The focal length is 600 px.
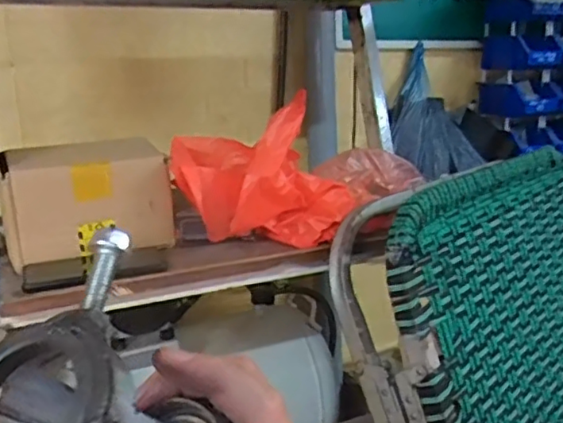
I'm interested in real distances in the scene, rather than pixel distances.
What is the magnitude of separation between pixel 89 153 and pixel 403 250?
426mm

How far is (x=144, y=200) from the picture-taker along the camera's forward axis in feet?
2.615

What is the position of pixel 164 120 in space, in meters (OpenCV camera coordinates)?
(-0.264, -0.206, 1.383)

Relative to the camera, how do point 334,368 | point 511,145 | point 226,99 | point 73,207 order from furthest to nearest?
point 511,145 > point 226,99 > point 334,368 > point 73,207

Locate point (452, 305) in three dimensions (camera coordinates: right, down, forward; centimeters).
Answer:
(21.2, 11.7, 73.8)

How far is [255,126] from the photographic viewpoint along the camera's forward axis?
1.446 meters

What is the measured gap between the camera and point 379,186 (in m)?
0.939

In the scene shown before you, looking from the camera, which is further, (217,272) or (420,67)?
(420,67)

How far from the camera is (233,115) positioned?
4.698ft

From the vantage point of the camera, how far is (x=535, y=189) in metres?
0.965

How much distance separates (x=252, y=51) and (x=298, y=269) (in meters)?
0.709

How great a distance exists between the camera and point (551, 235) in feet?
3.199

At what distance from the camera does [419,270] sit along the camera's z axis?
70.0cm

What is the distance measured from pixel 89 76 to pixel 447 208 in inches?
32.64

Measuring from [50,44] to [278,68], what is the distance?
48.1 cm

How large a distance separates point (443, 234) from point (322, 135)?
28.96 inches

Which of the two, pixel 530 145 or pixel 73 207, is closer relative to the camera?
pixel 73 207

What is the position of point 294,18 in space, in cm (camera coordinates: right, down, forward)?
(3.0, -42.4, 132.7)

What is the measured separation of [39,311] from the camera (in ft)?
2.254

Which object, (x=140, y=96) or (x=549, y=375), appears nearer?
(x=549, y=375)

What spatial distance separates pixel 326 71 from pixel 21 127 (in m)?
0.658

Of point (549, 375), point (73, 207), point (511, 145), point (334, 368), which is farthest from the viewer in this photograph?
point (511, 145)

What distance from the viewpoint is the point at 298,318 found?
4.453 feet
